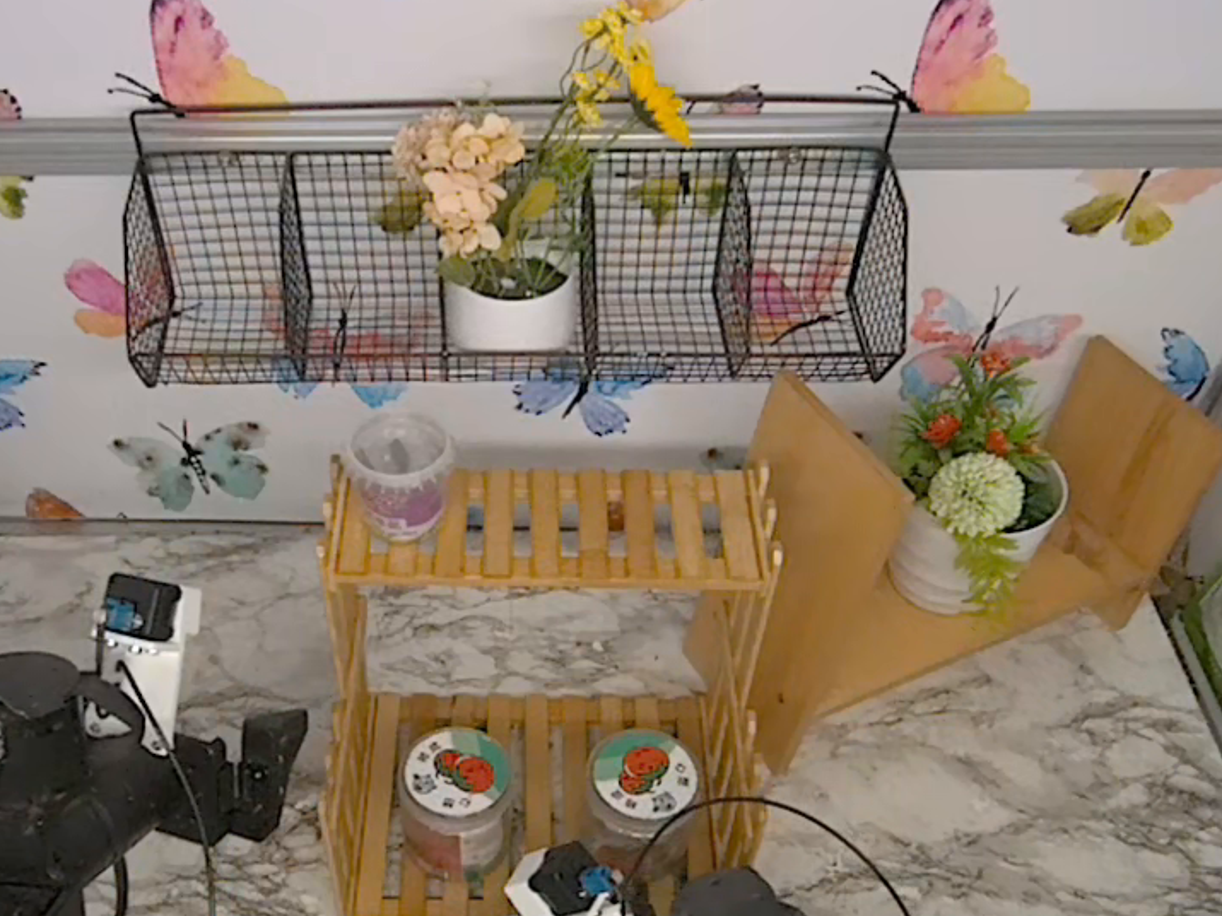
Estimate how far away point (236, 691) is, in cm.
111.2
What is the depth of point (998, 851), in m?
1.016
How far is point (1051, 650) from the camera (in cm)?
114.1
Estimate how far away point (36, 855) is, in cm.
58.7
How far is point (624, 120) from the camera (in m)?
0.891
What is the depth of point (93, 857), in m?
0.639
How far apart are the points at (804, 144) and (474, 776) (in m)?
0.519
